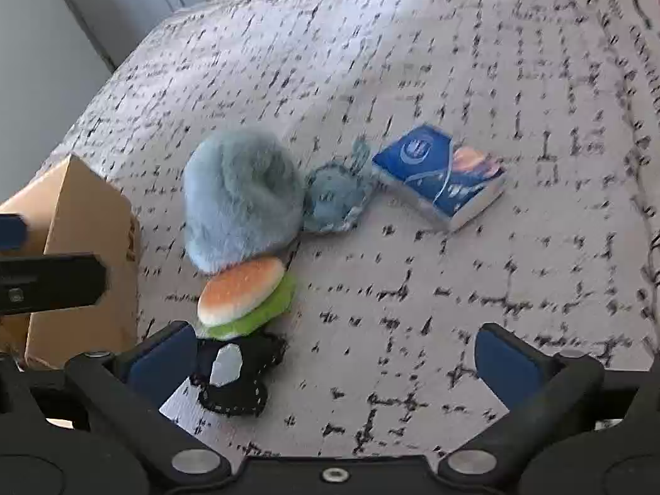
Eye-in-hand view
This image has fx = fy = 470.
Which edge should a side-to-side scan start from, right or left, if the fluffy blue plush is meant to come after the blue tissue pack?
right

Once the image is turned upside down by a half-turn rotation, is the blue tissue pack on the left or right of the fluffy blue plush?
left

